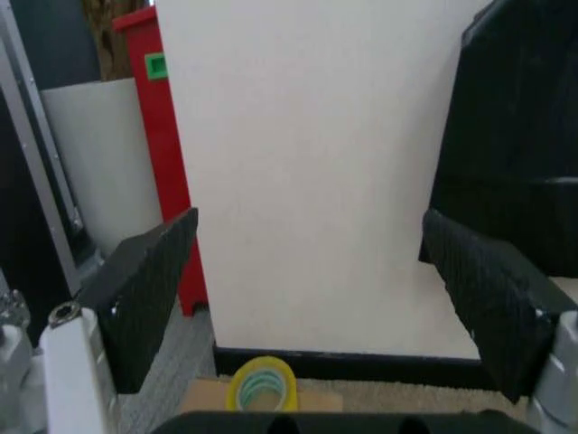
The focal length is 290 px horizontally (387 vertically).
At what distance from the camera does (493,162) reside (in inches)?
15.32

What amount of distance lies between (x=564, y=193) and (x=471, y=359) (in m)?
0.268

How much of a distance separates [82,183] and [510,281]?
0.947 metres

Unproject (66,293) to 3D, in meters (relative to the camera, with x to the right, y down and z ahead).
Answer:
(-0.593, 0.144, 0.770)

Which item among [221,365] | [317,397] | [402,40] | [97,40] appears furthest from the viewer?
[97,40]

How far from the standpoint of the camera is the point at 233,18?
0.448m

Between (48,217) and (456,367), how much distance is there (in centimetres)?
96.1

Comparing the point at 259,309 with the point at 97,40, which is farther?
the point at 97,40

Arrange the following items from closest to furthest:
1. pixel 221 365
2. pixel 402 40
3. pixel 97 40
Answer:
pixel 402 40
pixel 221 365
pixel 97 40

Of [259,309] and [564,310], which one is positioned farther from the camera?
[259,309]

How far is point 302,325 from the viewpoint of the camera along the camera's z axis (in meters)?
0.591

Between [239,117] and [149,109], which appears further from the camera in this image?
[149,109]

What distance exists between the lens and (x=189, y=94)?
0.495 meters

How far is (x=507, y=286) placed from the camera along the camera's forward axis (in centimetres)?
8.4

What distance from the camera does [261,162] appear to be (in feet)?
1.667

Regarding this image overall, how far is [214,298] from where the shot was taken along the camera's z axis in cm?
61.2

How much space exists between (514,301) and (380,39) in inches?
16.05

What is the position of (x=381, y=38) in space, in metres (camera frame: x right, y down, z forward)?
(0.135, -0.199, 0.421)

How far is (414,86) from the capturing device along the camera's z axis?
43.1 cm

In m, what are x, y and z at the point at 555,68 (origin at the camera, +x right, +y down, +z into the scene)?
(0.326, -0.140, 0.354)

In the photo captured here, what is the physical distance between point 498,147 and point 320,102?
25.0cm

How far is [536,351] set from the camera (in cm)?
7.6
